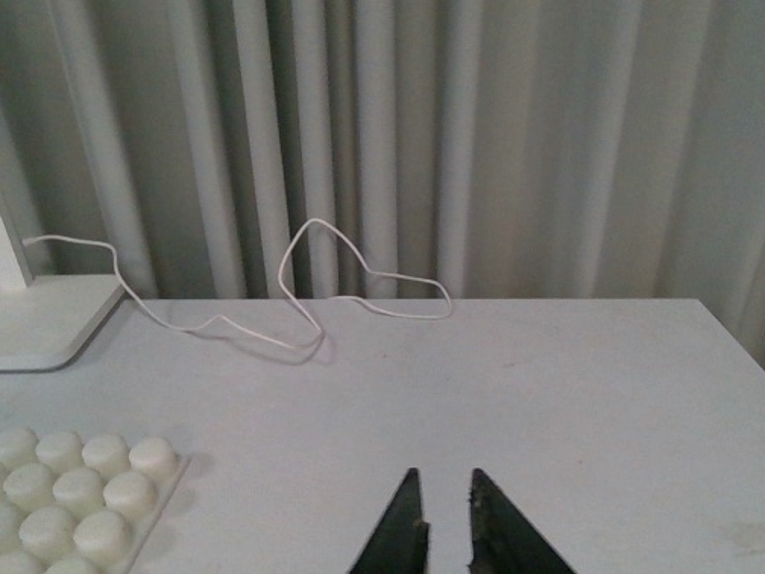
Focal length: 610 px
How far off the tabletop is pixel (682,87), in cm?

Approximately 19.2 centimeters.

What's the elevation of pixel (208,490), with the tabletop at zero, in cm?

Approximately 0.0 centimeters.

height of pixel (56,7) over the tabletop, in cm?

Approximately 26.0 centimeters.

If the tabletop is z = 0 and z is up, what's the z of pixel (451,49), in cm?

Approximately 22.4 centimeters.

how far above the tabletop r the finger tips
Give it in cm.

Approximately 20.0 centimeters.

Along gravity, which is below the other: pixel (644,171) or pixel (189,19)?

Pixel (644,171).

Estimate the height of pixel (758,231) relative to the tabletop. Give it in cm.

Approximately 6.8 centimeters.

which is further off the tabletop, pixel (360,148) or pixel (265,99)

Pixel (265,99).

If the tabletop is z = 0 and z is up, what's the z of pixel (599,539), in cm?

Approximately 0.0 centimeters.

